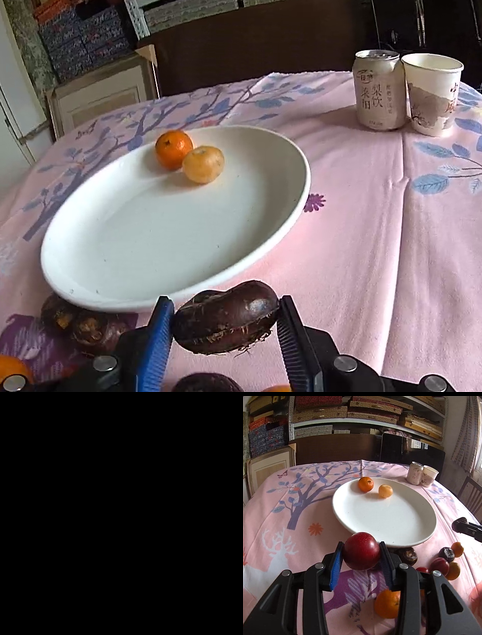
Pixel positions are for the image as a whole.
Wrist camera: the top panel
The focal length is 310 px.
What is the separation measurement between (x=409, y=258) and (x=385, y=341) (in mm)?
66

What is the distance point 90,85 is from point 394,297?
1.462 meters

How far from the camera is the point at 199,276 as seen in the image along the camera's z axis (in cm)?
21.9

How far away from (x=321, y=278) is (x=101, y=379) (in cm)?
16.7

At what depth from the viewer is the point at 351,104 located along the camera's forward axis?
1.374ft

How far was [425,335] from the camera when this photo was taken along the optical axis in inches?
5.69

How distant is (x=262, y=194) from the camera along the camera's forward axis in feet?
0.932

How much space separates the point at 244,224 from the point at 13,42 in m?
1.635

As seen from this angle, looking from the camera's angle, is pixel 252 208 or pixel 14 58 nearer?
pixel 252 208

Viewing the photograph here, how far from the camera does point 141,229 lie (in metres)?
0.285

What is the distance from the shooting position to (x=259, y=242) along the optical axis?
0.744 feet

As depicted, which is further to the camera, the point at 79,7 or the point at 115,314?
the point at 79,7

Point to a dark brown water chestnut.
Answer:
(225, 319)

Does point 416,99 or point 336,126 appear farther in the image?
point 336,126

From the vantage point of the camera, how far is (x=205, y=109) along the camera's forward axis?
20.31 inches

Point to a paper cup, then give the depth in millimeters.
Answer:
(432, 94), 276 millimeters

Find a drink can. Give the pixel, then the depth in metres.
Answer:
(379, 90), 0.316 metres

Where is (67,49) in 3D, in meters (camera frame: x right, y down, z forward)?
(-0.872, -0.780, 1.300)

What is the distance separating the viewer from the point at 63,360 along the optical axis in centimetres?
18.6

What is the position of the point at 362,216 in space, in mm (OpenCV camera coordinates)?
(98, 15, 239)

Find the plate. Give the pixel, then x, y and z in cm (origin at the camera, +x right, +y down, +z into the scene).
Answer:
(149, 235), at (-8.4, 3.5, 27.4)
